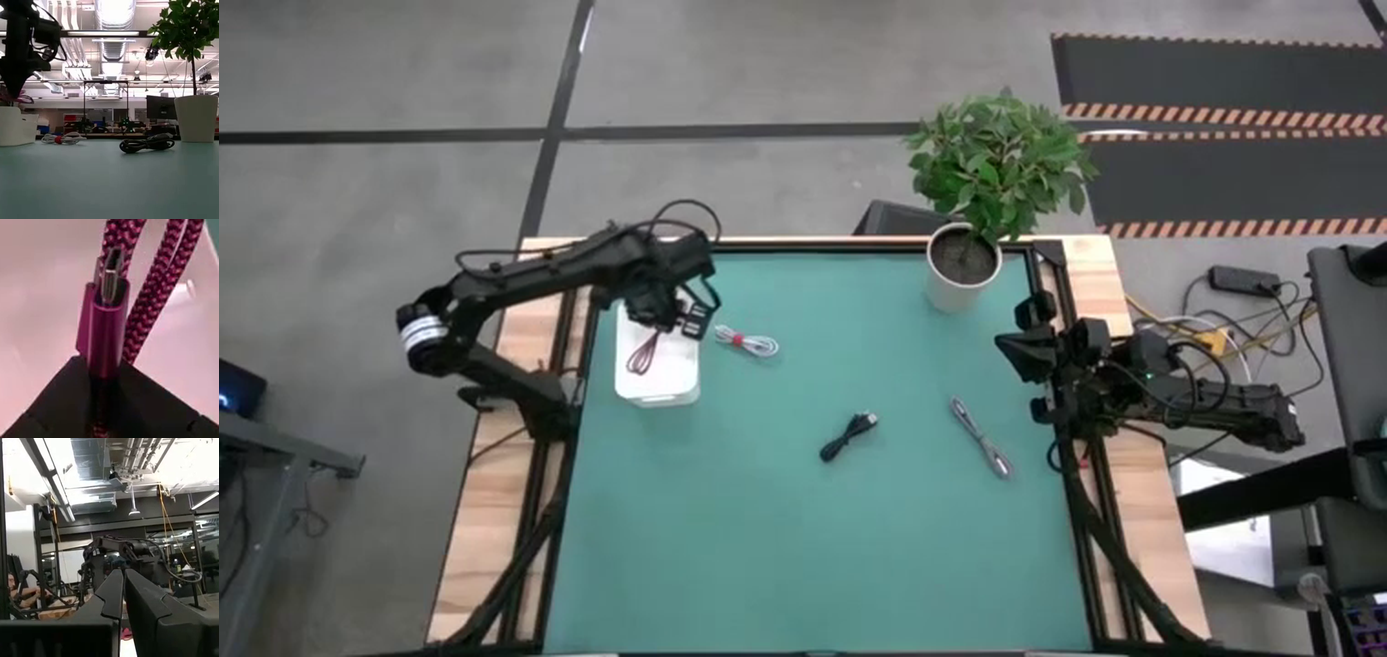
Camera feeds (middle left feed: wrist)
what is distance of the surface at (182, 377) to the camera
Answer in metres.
I'd estimate 0.236 m.

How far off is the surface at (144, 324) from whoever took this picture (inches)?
The camera is 4.5 in from the surface at (144, 324).

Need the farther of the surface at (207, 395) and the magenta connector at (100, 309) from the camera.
That would be the surface at (207, 395).

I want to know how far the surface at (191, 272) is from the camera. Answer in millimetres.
Approximately 219 mm.

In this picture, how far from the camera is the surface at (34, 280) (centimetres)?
It's 21.9 cm away.

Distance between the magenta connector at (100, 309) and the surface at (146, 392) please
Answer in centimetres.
About 2.0 cm, straight-line.

